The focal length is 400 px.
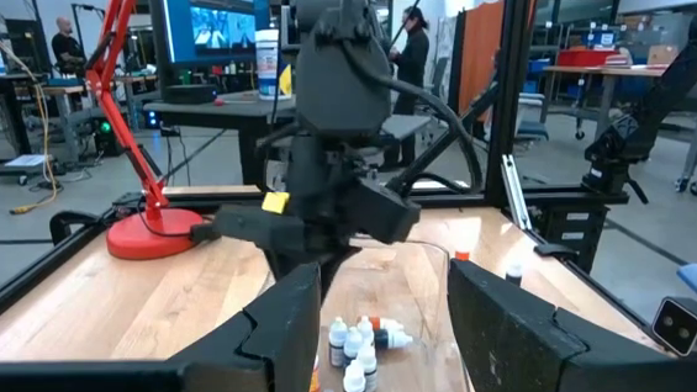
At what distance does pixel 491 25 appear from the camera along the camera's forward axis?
356.8cm

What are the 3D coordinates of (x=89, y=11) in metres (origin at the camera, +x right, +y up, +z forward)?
(-3.042, 2.164, 4.632)

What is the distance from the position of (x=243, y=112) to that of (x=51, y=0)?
4625 mm

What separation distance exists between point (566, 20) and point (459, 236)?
5525mm

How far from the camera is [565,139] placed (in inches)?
184.11

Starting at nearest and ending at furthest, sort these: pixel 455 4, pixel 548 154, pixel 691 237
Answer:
pixel 691 237
pixel 548 154
pixel 455 4

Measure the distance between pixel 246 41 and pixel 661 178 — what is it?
4.096 metres

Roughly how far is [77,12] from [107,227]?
5121 millimetres

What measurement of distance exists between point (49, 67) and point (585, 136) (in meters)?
5.709

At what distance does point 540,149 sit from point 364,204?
177.95 inches

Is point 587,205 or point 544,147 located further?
point 544,147

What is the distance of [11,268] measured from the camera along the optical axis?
211.8 centimetres

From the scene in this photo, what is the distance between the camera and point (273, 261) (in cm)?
32.4

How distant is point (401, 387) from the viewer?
0.354m

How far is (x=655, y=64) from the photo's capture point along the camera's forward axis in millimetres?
3639

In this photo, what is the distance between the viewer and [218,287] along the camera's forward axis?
50.5 centimetres

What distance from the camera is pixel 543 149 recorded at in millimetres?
4304

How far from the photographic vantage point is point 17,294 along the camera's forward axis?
0.478 meters

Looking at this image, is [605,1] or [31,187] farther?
[605,1]

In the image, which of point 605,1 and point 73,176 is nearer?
point 73,176

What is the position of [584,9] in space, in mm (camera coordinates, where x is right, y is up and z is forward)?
(2889, 2292, 4919)

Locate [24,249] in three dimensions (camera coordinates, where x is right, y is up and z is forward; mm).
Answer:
(-1938, -321, 2331)

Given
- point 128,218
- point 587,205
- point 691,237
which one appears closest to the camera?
point 128,218
